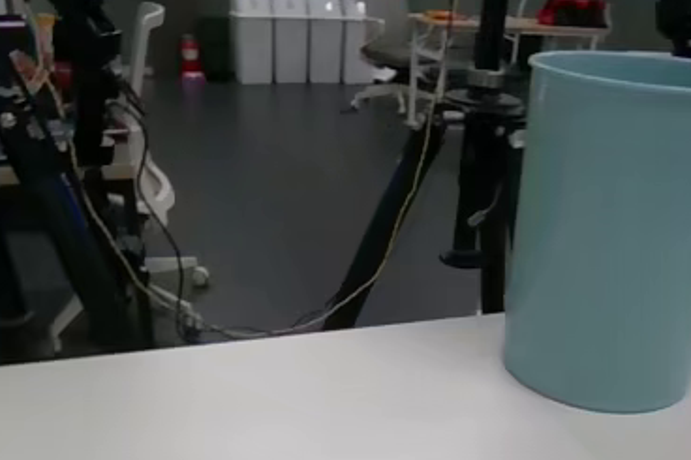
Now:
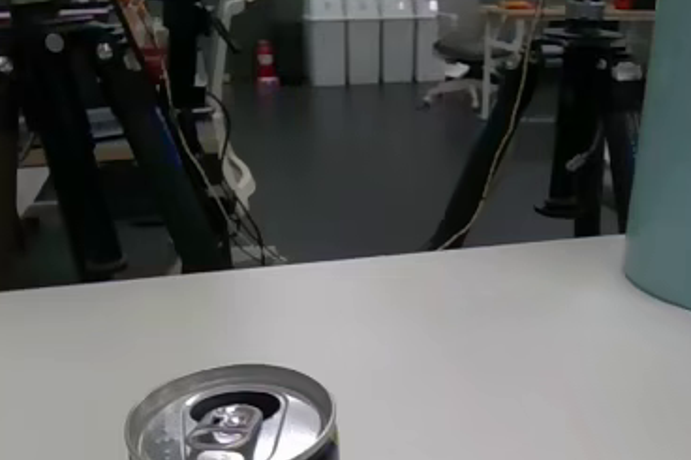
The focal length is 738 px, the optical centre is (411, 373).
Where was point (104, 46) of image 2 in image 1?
[7, 115]
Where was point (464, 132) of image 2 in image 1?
[391, 138]
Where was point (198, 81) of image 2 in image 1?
[105, 139]
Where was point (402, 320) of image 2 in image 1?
[292, 412]
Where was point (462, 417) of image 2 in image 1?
out of view
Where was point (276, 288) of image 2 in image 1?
[175, 374]
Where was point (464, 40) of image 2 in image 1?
[392, 45]
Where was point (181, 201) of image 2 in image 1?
[87, 263]
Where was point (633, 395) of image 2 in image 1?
out of view
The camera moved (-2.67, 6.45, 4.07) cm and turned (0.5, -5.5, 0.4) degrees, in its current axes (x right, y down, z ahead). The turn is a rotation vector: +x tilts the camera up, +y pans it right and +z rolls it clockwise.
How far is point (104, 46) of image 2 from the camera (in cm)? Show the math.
In image 1: (7, 115)
Lens distortion: small
With the camera's turn undone = (7, 115) rotated by (-0.5, 5.5, -0.4) degrees = (94, 136)
Parallax in y = 136 − 46 = 90 px
Pixels from centre = 136 − 373 = -237 px
Depth = (focal length × move down − pixels from centre × move ahead) ÷ parallax = (738 × 6.45 − (-237) × 4.07) ÷ 90 = (4760.1 − (-964.59)) ÷ 90 = 5724.69 ÷ 90 = 63.6 cm
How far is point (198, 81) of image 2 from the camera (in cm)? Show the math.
In image 1: (105, 139)
Lens distortion: small
With the camera's turn undone = (105, 139) rotated by (-0.5, 5.5, -0.4) degrees = (184, 156)
Parallax in y = 156 − 81 = 75 px
Pixels from centre = 156 − 373 = -217 px
Depth = (focal length × move down − pixels from centre × move ahead) ÷ parallax = (738 × 6.45 − (-217) × 4.07) ÷ 75 = (4760.1 − (-883.19)) ÷ 75 = 5643.29 ÷ 75 = 75.2 cm
